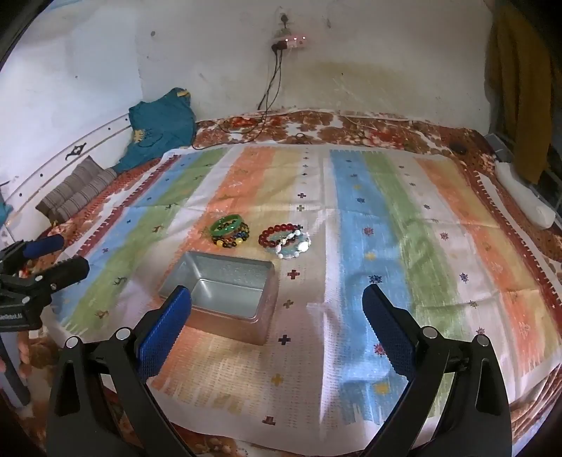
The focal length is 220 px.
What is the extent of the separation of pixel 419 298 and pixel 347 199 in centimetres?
28.9

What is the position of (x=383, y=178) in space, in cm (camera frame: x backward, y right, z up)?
(-57.5, 30.3, 15.3)

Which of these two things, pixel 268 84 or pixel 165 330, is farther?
pixel 268 84

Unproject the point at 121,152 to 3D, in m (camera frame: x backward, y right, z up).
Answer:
(-0.917, -0.897, 0.439)

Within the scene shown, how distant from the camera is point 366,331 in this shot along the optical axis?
0.25 meters

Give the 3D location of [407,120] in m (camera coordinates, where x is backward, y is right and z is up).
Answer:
(-0.853, 0.643, 0.553)

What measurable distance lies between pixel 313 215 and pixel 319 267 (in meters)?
0.14

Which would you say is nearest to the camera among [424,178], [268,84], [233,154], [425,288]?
[425,288]

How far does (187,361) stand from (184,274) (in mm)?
133

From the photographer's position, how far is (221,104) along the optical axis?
102.9 cm

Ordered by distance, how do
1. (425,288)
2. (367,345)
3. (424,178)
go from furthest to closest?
1. (424,178)
2. (425,288)
3. (367,345)

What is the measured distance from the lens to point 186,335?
0.26 metres

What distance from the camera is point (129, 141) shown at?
963 mm

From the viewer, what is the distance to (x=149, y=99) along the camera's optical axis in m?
1.03

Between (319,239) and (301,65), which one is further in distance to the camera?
(301,65)

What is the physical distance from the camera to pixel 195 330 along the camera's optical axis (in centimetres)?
27.0

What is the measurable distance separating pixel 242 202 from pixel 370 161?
0.45 meters

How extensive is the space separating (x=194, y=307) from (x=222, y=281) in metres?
0.10

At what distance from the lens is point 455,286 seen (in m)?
0.28

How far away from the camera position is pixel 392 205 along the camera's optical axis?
46.9cm

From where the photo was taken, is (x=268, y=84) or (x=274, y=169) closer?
(x=274, y=169)

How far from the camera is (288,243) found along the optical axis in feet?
1.29

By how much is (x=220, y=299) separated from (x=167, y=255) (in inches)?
6.43
